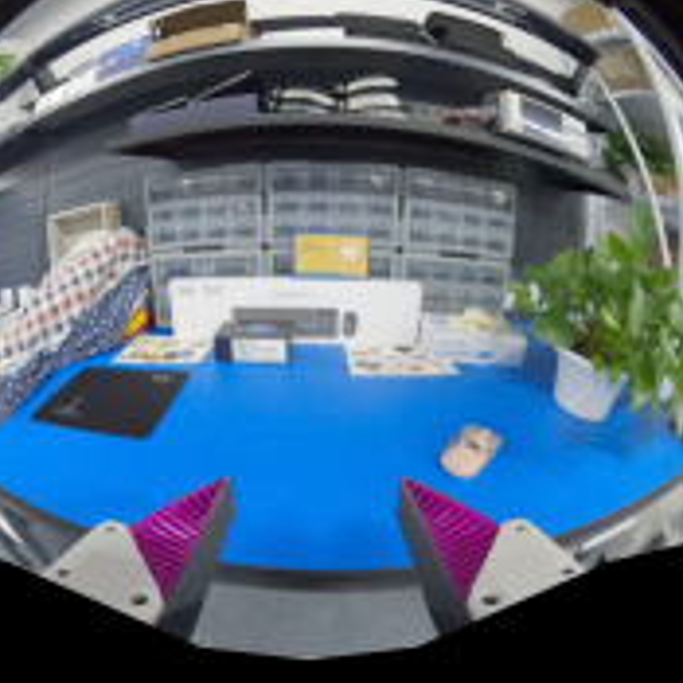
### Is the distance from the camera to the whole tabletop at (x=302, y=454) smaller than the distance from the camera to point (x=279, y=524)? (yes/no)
no

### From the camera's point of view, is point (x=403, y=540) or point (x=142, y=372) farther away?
Point (x=142, y=372) is the more distant one.

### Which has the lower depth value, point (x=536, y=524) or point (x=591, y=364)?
Point (x=536, y=524) is nearer the lens.

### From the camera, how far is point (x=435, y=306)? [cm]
Looks like 77.9 cm.

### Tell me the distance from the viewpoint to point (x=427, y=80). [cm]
I'd estimate 63.9 cm.

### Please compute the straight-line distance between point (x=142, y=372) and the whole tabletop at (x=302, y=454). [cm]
It's about 38.2 cm.

